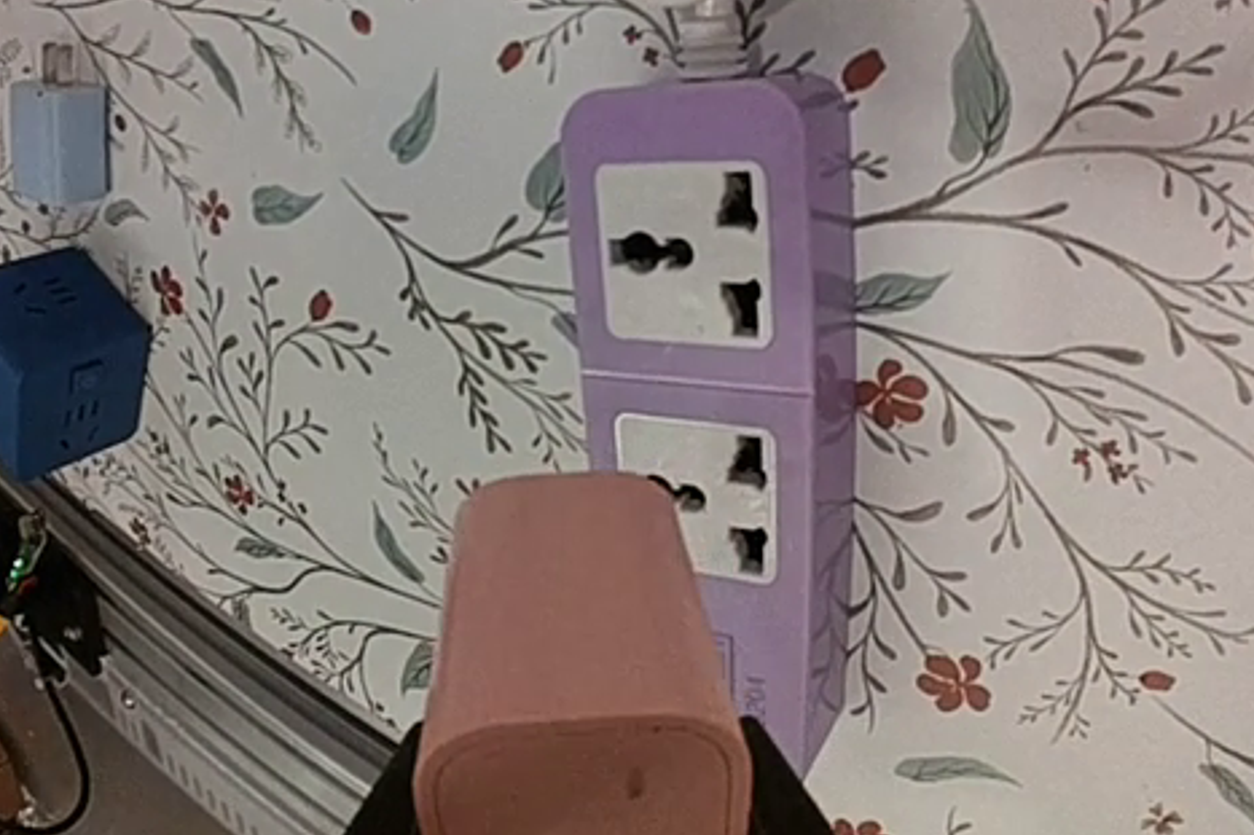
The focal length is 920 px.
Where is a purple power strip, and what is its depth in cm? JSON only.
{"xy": [720, 374], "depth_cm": 16.9}
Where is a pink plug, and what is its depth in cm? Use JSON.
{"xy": [581, 707], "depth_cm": 6.5}
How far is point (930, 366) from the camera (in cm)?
17.8
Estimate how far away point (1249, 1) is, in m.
0.13
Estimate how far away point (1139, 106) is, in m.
0.14
